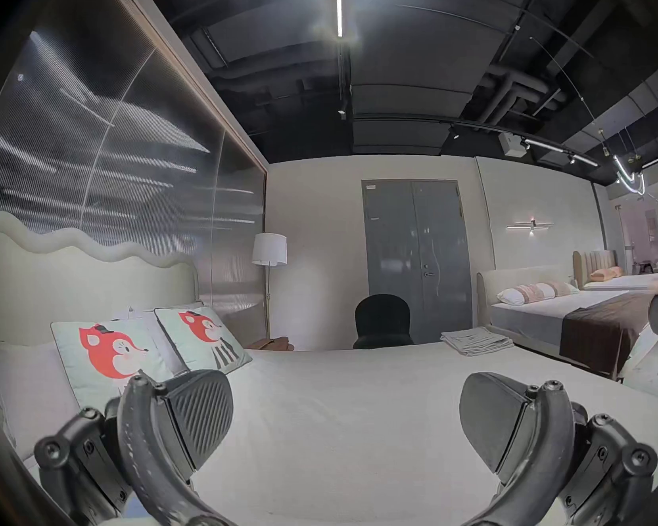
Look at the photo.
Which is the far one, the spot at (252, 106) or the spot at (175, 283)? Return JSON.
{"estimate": "spot at (252, 106)"}
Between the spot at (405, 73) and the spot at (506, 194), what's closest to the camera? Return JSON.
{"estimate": "spot at (405, 73)"}
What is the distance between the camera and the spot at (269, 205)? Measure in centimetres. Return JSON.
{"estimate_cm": 304}
